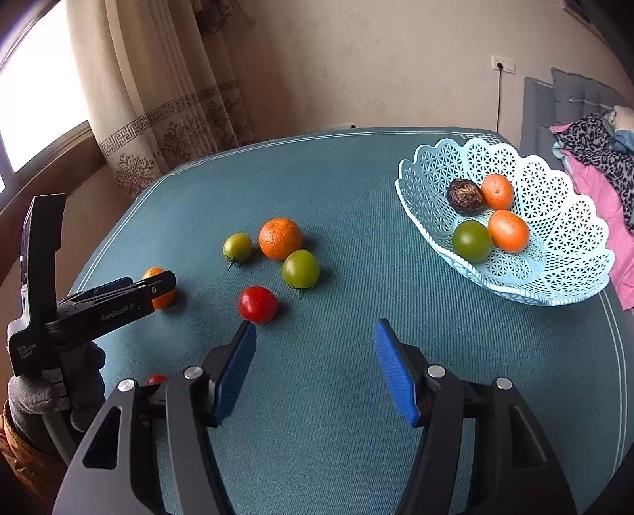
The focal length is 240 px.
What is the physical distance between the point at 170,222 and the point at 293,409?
31.6 centimetres

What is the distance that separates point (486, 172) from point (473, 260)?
0.138 metres

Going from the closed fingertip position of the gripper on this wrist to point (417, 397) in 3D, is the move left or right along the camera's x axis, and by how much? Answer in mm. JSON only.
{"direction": "right", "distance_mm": 32}

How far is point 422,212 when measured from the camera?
197 mm

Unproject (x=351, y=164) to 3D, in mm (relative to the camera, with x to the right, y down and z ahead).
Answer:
(53, -141, 332)

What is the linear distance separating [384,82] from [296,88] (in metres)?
0.478

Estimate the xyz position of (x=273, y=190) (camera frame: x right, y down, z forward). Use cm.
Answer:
(-5.6, -9.6, 31.7)

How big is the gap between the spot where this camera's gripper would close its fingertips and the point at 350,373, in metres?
0.046

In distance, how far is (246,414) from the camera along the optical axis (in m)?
0.138

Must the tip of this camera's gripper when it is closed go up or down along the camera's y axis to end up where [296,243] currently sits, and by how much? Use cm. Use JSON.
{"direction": "up", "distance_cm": 5.3}

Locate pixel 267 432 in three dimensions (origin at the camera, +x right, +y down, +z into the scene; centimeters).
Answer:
(-3.1, 11.1, 12.8)

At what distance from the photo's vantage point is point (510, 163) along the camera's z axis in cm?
19.8

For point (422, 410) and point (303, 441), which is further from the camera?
point (303, 441)

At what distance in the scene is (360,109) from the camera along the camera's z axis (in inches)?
45.27

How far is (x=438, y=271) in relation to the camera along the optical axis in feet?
0.600

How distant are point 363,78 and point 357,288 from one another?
1.311 meters

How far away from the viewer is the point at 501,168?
206 millimetres

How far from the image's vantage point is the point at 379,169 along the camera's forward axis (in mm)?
307

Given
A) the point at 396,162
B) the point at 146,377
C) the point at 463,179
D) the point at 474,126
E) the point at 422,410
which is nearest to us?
the point at 422,410

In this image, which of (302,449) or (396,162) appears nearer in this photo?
(302,449)

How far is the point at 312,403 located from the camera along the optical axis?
0.451ft

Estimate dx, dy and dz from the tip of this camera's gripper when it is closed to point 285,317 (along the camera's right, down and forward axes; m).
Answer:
(-0.024, 0.007, 0.056)

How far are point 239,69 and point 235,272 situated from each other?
1378mm

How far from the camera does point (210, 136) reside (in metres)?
0.868

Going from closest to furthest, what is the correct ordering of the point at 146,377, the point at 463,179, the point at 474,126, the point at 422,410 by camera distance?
the point at 422,410 < the point at 146,377 < the point at 463,179 < the point at 474,126

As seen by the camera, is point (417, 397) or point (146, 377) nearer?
point (417, 397)

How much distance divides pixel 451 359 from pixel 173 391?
0.156 m
